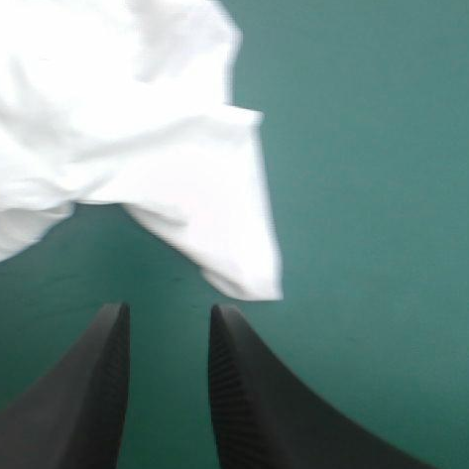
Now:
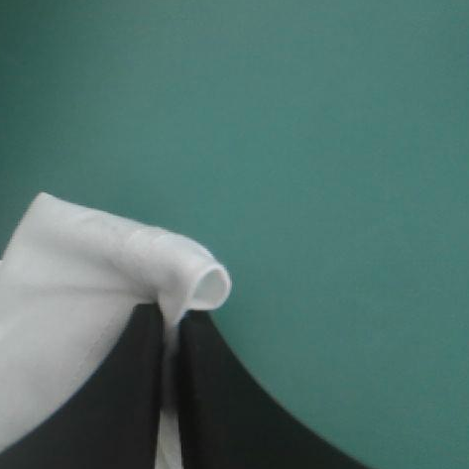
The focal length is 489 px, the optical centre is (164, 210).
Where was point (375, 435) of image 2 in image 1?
out of view
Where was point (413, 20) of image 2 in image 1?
out of view
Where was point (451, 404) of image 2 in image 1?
out of view
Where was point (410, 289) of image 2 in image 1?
out of view
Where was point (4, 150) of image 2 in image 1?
out of view
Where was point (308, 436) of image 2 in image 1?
on the gripper
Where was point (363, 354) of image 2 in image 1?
out of view
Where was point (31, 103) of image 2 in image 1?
out of view
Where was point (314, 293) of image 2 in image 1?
out of view
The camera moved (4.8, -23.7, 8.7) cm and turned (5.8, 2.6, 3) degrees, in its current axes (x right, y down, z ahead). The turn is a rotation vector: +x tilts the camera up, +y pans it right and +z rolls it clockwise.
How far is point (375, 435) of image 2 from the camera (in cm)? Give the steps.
Match in image 1: out of view, so can't triangulate
Depth by eye ≈ 20.2 cm
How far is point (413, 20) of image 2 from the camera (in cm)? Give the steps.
Match in image 1: out of view, so can't triangulate
Depth by eye ≈ 22.1 cm
